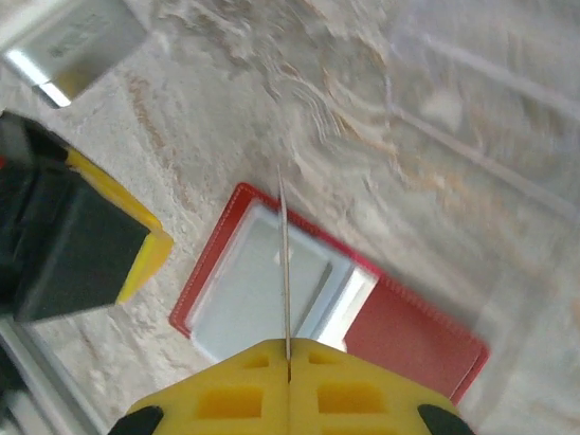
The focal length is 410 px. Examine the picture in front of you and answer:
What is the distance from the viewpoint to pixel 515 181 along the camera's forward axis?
19.1cm

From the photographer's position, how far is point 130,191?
298 mm

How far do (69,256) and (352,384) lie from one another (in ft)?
0.404

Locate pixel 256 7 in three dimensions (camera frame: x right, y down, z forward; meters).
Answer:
(-0.021, -0.134, 0.258)

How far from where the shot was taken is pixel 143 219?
0.186 m

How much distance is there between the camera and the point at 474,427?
0.640ft

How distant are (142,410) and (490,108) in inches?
7.73

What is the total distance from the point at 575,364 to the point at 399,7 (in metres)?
0.191

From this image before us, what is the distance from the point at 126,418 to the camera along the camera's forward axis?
0.062 meters

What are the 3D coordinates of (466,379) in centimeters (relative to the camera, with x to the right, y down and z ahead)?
(8.3, 7.6, 19.6)

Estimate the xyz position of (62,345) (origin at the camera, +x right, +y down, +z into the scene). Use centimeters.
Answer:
(-17.7, 10.0, 32.1)

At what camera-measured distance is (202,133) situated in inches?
10.70

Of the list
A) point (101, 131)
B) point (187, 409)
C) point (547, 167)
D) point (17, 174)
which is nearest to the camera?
point (187, 409)

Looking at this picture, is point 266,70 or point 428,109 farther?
point 266,70

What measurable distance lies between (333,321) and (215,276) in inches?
3.22

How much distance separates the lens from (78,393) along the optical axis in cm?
31.1

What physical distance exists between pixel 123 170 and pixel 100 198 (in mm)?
162

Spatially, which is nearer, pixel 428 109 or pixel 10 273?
pixel 10 273

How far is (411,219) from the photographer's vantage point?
0.694ft

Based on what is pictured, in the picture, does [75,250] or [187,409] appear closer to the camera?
[187,409]

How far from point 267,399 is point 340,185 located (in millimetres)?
171

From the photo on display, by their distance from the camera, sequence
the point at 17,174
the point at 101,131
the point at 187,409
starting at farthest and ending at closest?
1. the point at 101,131
2. the point at 17,174
3. the point at 187,409

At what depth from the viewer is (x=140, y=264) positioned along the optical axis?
0.176 metres
